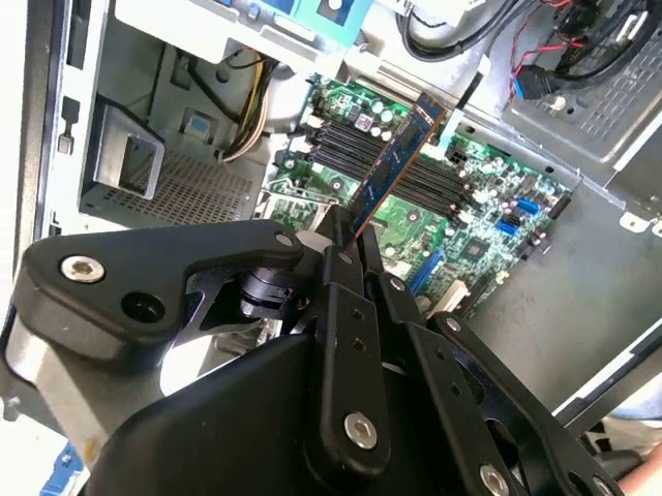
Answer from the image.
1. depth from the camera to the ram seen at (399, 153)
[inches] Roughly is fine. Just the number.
6
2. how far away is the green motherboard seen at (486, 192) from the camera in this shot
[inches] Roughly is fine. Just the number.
14
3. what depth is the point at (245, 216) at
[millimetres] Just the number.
263
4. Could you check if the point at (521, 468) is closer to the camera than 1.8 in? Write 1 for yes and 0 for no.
0
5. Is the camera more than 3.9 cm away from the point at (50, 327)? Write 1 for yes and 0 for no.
1
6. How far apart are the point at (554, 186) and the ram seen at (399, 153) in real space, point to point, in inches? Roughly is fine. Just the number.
11
